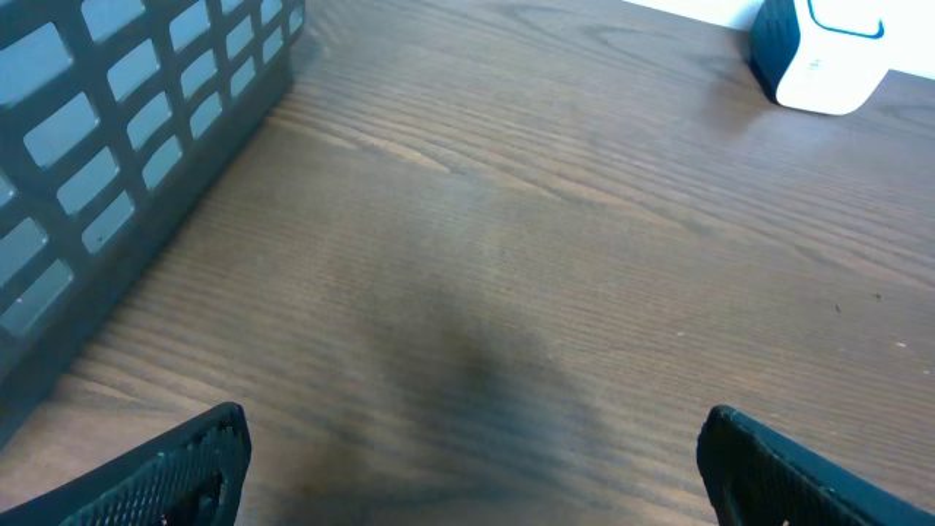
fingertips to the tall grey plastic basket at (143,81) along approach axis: 113 millimeters.
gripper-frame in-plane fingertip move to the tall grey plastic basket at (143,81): 119 millimeters to the left and 57 millimeters up.
